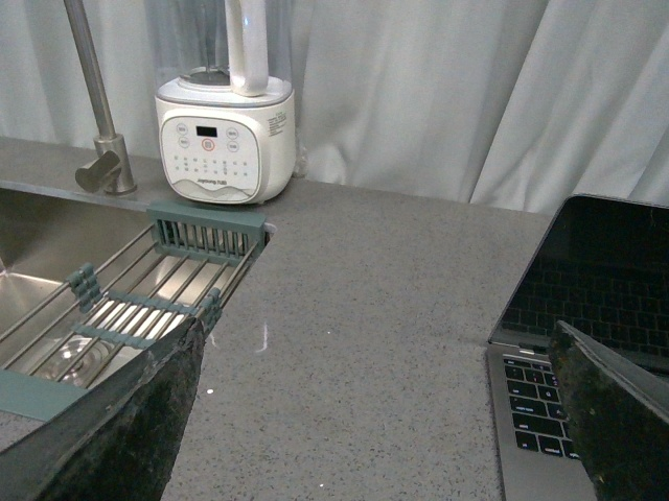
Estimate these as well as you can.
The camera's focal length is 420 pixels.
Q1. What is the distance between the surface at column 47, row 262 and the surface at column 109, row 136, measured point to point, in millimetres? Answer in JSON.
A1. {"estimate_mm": 324}

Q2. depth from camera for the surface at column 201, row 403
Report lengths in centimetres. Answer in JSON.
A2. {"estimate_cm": 37.7}

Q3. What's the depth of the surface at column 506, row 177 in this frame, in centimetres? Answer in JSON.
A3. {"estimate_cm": 72.4}

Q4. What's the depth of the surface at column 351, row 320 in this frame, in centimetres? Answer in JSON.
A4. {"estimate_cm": 48.1}

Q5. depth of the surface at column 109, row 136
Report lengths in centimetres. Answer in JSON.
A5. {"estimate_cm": 66.5}

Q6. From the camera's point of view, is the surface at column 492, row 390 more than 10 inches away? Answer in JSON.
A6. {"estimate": true}

